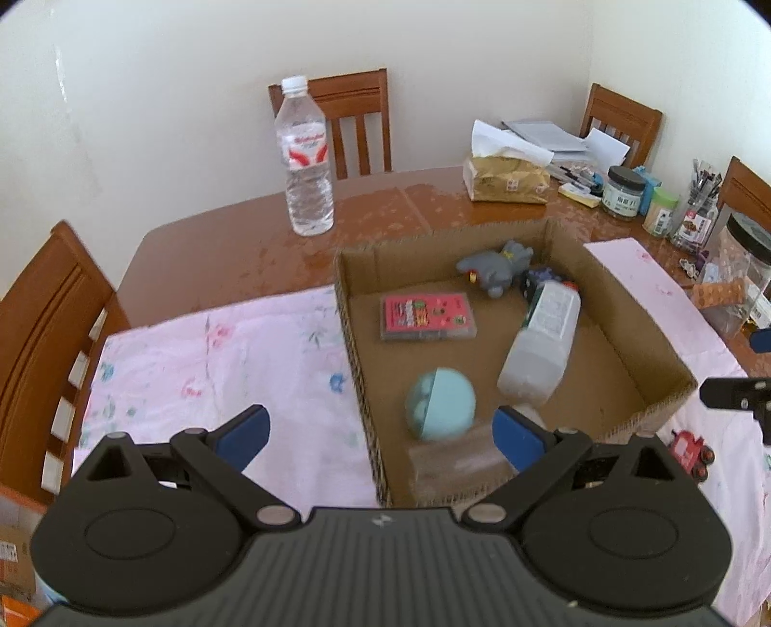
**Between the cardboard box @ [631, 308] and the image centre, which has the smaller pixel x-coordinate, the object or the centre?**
the centre

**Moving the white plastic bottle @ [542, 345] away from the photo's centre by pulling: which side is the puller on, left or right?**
right

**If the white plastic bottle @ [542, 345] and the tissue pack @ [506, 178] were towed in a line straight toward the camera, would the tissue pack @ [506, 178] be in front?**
no

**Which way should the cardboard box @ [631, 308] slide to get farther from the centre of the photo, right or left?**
right

